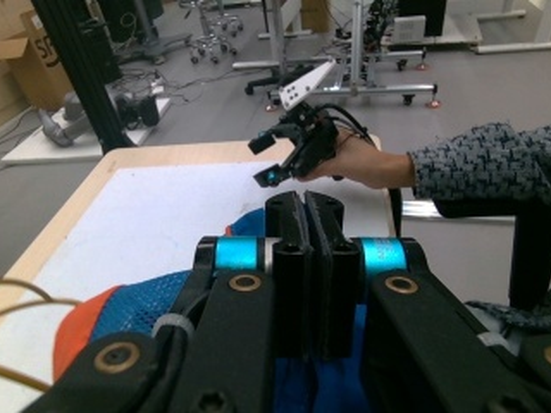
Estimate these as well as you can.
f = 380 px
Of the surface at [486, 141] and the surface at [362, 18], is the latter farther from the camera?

Yes

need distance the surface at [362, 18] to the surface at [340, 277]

It comes to 2.36 meters.

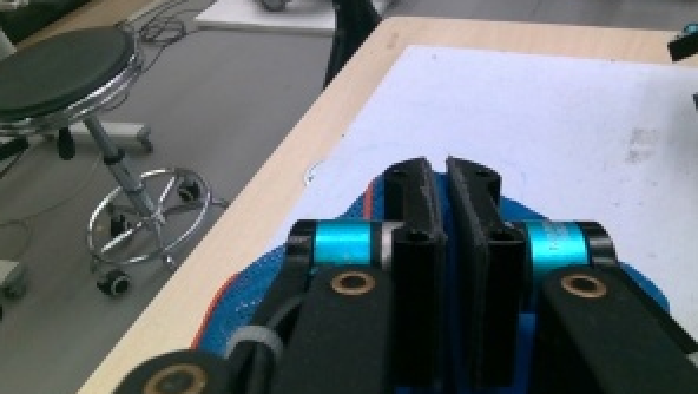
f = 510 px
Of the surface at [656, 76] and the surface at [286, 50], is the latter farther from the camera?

Yes

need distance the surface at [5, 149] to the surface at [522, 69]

It comes to 1.90 meters.

